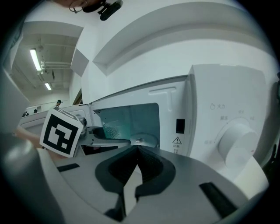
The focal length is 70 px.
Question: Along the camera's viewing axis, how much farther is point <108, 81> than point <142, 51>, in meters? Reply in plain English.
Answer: My estimate is 0.244 m.

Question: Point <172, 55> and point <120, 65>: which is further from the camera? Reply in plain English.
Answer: I think point <120, 65>.

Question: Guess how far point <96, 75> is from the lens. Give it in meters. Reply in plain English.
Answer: Roughly 0.547 m from the viewpoint.

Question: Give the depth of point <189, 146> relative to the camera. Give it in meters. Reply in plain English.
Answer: Roughly 0.061 m from the viewpoint.

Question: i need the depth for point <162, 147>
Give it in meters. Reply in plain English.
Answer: Looks like 0.104 m.

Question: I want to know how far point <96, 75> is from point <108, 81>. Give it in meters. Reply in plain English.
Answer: That's roughly 0.133 m.

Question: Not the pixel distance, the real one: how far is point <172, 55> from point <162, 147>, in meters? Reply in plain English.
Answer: Somewhere around 0.452 m.

